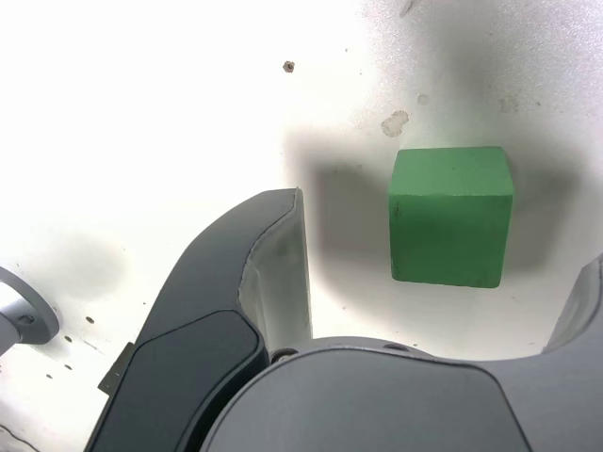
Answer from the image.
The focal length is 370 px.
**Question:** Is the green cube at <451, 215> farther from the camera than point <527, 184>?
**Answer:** No.

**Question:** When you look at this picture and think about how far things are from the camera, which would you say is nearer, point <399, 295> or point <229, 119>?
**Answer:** Point <229, 119>.

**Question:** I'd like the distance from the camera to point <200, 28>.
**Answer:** Approximately 15.5 centimeters.

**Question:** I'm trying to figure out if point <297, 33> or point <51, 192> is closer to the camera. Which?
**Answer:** Point <297, 33>.

